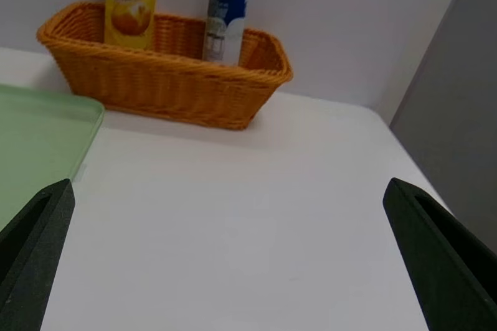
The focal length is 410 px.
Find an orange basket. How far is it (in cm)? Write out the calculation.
Pixel: (157, 83)
Endpoints: (43, 45), (279, 86)
Apparent size = sqrt((279 - 43)**2 + (86 - 45)**2) = 240 px
True size ~ 25.8 cm
Distance = focal length * true size / apparent size = 410 * 25.8 / 240 = 44.1 cm
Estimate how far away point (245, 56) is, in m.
0.593
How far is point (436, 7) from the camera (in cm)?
56.2
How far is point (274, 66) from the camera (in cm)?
52.7
